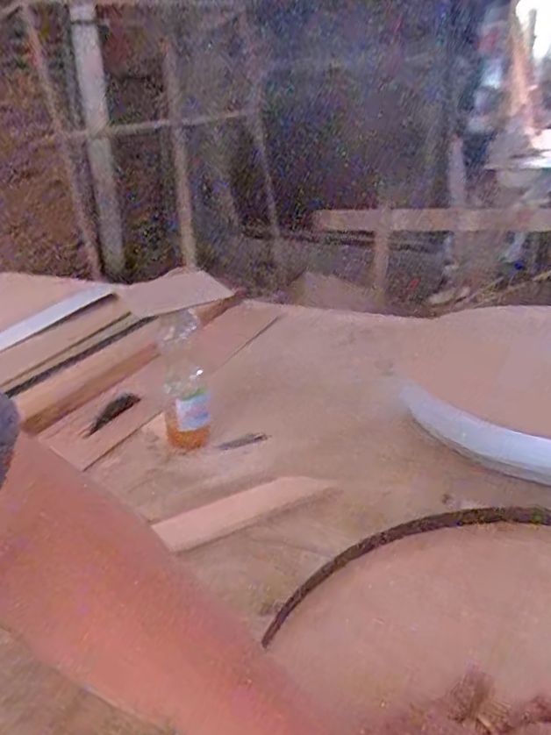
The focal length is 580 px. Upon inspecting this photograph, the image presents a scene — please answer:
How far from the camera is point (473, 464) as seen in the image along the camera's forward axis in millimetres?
782

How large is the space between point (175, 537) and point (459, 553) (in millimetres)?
406

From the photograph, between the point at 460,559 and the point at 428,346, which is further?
the point at 428,346

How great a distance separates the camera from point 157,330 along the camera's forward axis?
31.55 inches

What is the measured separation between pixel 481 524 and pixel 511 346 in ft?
0.730

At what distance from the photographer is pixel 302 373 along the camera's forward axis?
35.99 inches

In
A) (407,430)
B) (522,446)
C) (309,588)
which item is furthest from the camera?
(407,430)

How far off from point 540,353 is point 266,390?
422 mm

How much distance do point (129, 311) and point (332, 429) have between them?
0.348 meters

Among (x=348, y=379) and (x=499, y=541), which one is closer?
(x=499, y=541)

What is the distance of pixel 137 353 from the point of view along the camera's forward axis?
33.51 inches

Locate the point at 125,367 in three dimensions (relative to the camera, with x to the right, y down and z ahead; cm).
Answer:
(-22.4, -0.1, 87.0)

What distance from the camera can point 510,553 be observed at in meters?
0.535

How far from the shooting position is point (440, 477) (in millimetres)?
803

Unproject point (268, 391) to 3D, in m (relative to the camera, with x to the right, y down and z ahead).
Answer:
(-0.011, 0.039, 0.940)

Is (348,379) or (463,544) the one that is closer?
(463,544)

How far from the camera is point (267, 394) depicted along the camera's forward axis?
941 millimetres

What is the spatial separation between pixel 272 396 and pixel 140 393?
0.678 feet

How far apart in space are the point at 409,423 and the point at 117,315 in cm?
44.5

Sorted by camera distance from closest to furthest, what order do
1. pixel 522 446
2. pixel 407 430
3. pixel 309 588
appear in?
pixel 309 588 < pixel 522 446 < pixel 407 430

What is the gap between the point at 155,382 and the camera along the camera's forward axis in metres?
0.855

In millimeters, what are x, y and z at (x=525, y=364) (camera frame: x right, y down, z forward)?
(296, -4, 692)

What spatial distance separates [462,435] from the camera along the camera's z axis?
2.569 ft
